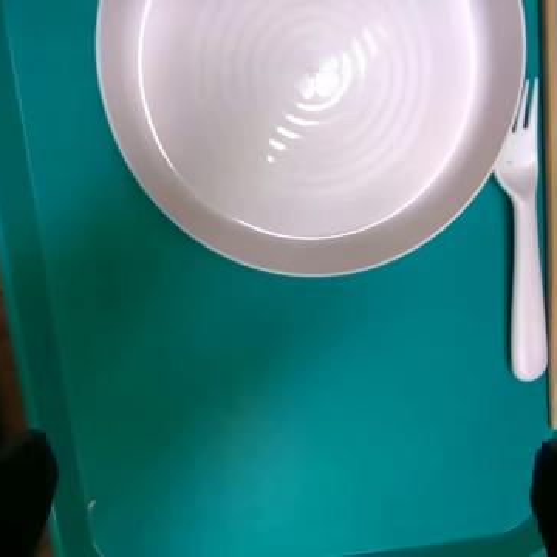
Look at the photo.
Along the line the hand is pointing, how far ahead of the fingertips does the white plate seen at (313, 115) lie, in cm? 17.6
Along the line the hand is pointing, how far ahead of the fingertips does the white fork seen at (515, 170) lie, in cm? 17.9
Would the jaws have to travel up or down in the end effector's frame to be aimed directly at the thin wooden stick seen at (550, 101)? up
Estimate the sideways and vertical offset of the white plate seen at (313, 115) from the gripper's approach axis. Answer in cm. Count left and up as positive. [-0.9, 3.8]
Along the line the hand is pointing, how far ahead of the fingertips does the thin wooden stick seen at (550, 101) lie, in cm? 19.0
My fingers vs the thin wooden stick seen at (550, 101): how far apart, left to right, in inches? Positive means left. -5.0
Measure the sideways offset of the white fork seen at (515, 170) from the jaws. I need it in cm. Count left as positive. -11.1
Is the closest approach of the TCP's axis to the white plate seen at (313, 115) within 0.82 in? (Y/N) N
